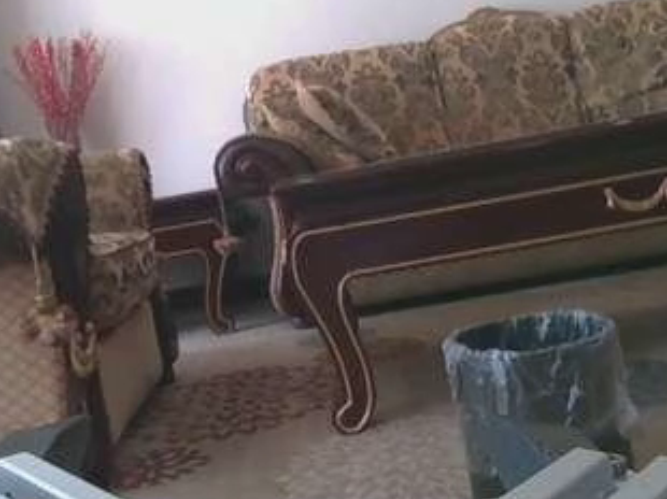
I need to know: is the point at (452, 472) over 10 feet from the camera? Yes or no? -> No
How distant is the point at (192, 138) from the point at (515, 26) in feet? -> Around 4.6 feet, point to point.
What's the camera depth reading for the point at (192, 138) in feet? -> 11.9 feet.
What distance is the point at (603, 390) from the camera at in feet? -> Its depth is about 3.6 feet.
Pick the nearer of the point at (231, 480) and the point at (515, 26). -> That's the point at (231, 480).
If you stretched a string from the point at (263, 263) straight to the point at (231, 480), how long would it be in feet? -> Just about 6.4 feet.
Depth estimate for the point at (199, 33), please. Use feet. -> 11.8 feet from the camera.
